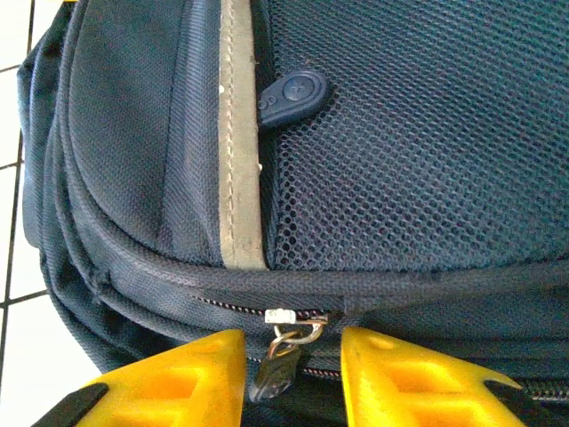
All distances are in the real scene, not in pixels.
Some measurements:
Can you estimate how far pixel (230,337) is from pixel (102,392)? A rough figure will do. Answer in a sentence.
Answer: The segment joining pixel (102,392) and pixel (230,337) has a length of 3 centimetres.
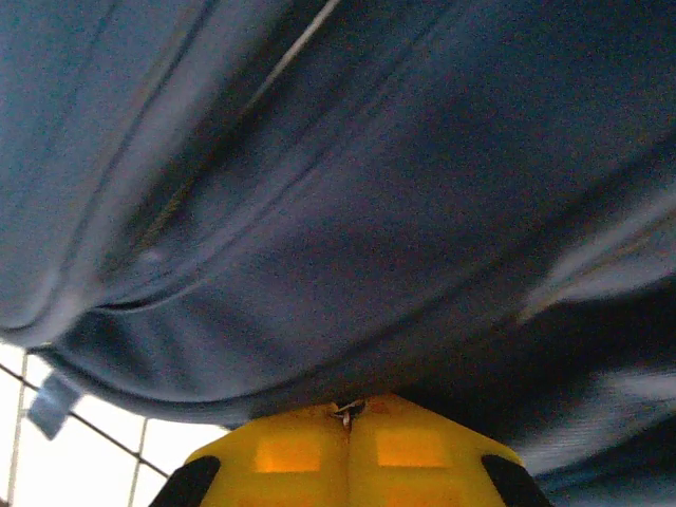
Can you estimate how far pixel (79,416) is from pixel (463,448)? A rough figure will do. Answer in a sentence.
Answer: The segment joining pixel (463,448) and pixel (79,416) has a length of 26 centimetres.
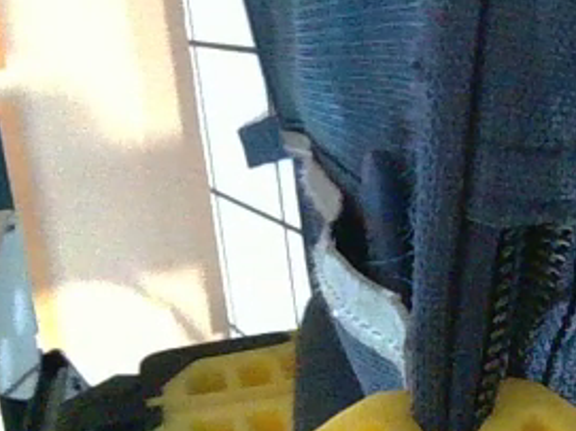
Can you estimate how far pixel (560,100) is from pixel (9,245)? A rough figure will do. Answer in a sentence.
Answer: The segment joining pixel (9,245) and pixel (560,100) has a length of 15 centimetres.
